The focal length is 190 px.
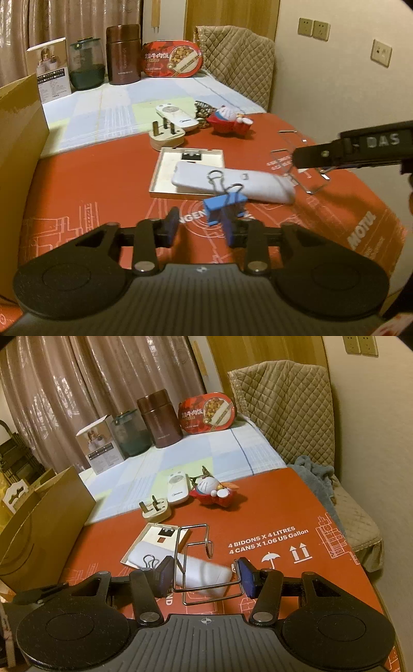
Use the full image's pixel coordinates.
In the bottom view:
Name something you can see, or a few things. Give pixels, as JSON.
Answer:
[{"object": "wire rack", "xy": [175, 568]}]

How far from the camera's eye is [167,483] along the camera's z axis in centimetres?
40.4

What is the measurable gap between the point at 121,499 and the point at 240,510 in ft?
1.008

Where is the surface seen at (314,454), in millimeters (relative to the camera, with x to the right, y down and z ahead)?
(463, -259, 707)

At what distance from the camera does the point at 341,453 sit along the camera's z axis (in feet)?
2.407

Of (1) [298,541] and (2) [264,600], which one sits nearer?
(2) [264,600]

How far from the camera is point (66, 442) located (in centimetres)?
137.5

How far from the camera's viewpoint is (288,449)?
0.702 meters

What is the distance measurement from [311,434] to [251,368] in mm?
357

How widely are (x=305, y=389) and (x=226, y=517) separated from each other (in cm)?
65.3

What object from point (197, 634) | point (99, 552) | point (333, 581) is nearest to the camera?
point (197, 634)

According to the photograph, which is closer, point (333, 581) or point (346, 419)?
point (333, 581)

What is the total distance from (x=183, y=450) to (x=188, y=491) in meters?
0.250

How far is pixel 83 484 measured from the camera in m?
0.437

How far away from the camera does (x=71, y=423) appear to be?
1277mm

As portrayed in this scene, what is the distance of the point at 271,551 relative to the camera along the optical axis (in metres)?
0.227

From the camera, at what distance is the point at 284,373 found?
528 mm

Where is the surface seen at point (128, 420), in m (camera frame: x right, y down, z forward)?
(-0.278, -0.334, 0.583)
